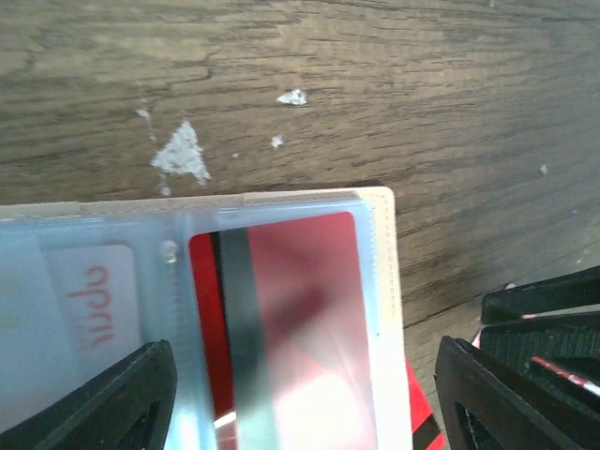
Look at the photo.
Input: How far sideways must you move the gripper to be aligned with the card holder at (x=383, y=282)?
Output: 2.8 centimetres to the right
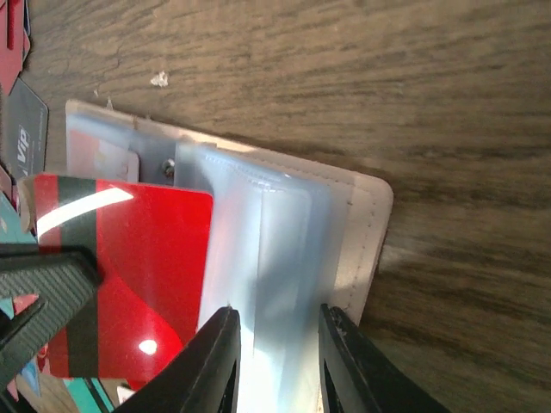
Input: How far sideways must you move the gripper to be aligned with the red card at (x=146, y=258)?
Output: 4.5 centimetres to the left
